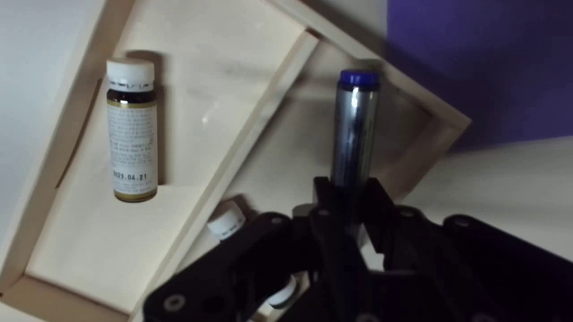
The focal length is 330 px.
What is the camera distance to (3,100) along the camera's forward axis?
18.6cm

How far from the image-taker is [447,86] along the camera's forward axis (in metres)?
0.18

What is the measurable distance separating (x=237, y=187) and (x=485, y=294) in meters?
0.15

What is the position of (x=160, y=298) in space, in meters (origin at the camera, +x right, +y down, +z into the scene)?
(-0.032, 0.034, 0.083)

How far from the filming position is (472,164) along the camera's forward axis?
0.667 feet

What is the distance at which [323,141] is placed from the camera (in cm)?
19.6

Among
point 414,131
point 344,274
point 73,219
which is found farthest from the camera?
point 73,219

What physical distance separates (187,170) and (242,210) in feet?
0.14

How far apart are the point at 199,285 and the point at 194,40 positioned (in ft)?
0.43

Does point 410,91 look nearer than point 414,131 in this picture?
Yes

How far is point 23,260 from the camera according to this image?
0.22 m

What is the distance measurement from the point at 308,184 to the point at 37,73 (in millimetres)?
165

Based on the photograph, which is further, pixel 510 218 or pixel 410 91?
pixel 510 218

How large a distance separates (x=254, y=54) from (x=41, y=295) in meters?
0.22

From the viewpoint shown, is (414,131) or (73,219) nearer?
(414,131)

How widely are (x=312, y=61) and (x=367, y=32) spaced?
1.27 inches

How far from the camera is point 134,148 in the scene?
0.18 metres

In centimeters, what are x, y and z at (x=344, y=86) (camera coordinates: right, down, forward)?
(2.5, -3.3, 14.5)

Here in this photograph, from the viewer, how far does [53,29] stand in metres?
0.17

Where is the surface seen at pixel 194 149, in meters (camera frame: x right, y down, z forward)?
(-0.056, -0.008, 0.197)

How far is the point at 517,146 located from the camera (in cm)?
19.9

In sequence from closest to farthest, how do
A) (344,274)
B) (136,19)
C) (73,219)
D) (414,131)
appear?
(344,274) < (136,19) < (414,131) < (73,219)

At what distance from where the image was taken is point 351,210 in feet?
0.52
